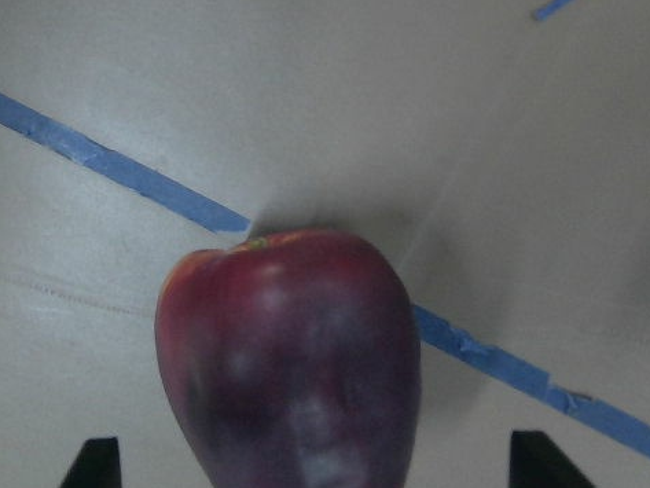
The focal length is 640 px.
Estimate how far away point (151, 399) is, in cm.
23.3
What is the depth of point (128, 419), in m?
0.237
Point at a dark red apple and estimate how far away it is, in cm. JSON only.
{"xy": [290, 345], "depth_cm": 15.7}
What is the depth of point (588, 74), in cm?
18.3
